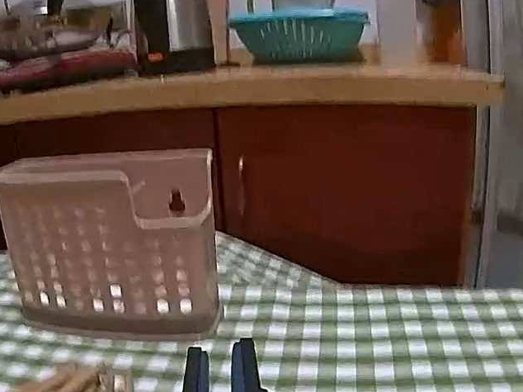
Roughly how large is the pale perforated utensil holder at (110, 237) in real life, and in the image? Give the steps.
Actual span: about 15.6 cm
Opposite edges: (100, 154), (110, 332)
Apparent span = sqrt((110 - 100)^2 + (332 - 154)^2) = 178 px
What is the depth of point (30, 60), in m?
0.976
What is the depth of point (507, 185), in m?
1.384
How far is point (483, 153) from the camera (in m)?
1.318
